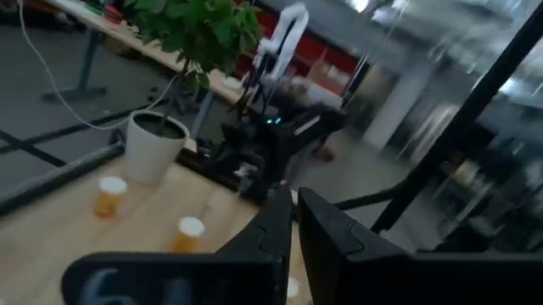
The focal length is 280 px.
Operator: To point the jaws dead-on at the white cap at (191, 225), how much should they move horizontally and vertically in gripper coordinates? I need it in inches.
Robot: left by 6.3, then down by 9.2
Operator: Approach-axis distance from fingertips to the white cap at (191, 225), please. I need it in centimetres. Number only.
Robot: 32.6
